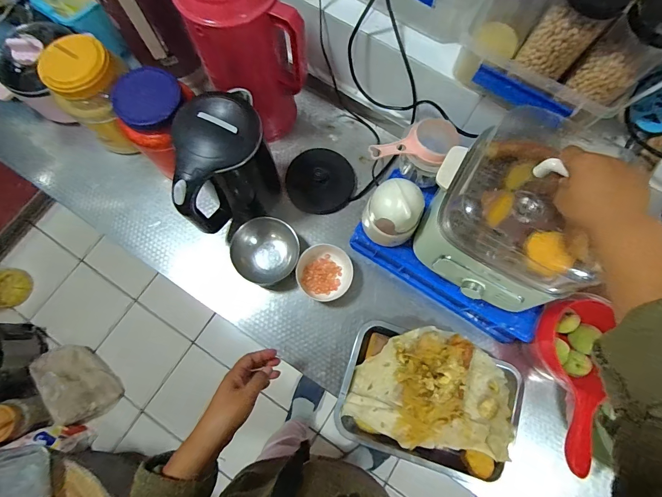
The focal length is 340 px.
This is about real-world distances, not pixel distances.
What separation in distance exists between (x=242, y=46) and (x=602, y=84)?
0.510 meters

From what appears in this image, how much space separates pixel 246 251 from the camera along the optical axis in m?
0.664

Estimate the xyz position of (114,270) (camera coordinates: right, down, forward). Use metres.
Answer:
(-0.963, 0.098, 1.520)

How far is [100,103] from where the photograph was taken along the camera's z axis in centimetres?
64.4

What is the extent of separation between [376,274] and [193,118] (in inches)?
17.08

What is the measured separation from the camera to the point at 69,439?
4.092 feet

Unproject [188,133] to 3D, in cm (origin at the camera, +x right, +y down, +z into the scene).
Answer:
(-21.1, -17.1, 50.6)

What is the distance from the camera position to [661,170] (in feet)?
1.935

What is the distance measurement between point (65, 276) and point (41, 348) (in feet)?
1.122

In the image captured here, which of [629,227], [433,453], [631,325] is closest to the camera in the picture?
[631,325]

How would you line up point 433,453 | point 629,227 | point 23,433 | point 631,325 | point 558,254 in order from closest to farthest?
point 631,325 → point 629,227 → point 558,254 → point 433,453 → point 23,433

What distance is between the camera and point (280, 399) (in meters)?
1.328

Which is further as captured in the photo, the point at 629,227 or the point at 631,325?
the point at 629,227

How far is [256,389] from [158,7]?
692 mm

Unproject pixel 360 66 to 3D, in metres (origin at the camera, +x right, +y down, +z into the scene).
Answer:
(0.060, -0.368, 0.688)

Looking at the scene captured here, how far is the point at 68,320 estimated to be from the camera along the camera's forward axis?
151.4 cm

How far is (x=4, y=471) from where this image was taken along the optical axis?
0.866m

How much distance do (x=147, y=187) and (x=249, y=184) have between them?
0.294 metres

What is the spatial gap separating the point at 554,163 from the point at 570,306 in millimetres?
288

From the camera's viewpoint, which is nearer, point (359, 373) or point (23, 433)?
point (359, 373)

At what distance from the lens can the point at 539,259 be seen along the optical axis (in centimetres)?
49.9

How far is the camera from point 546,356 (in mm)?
590

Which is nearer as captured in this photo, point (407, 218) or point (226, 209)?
point (407, 218)
